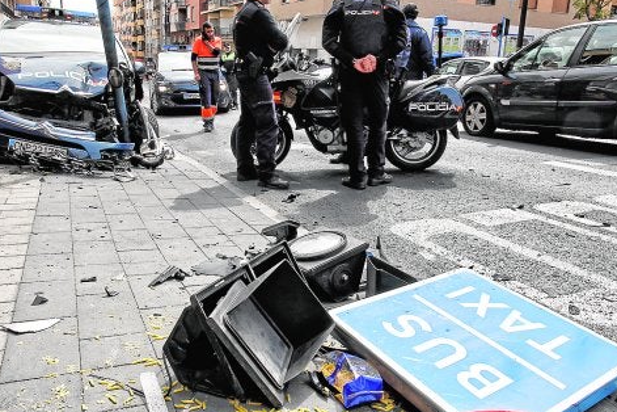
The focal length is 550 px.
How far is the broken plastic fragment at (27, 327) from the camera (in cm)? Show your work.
Edge pixels: (1, 328), (59, 321)
Physical size ≈ 30.0 cm
Size in pixels = √((59 - 1)² + (328 - 321)²) = 58 px
Distance = focal length · physical size / size in pixels = 550 · 30.0 / 58 = 284.5 cm
